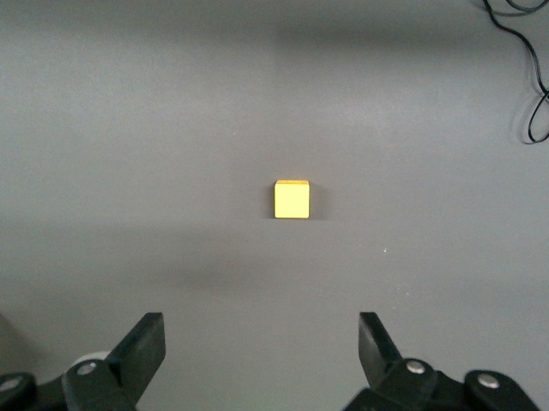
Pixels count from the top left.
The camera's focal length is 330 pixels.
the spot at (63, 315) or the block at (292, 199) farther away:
spot at (63, 315)
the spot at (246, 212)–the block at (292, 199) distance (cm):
9.4
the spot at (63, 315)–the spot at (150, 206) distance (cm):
27.0
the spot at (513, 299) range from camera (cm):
55.5
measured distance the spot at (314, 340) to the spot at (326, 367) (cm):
5.9
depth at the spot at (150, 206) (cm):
55.2
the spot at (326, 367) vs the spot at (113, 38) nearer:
spot at (113, 38)
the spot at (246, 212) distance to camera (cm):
54.6
